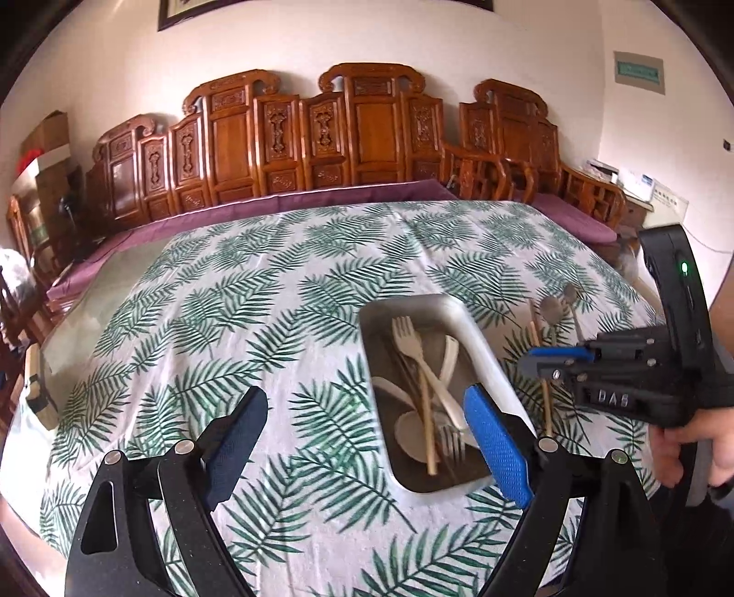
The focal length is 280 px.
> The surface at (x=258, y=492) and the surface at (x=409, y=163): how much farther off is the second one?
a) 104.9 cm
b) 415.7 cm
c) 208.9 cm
a
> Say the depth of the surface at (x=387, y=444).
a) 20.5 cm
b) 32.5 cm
a
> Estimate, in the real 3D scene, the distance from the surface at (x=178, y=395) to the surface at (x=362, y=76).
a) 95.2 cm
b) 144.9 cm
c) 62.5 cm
b
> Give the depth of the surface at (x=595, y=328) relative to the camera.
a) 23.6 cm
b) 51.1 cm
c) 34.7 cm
c
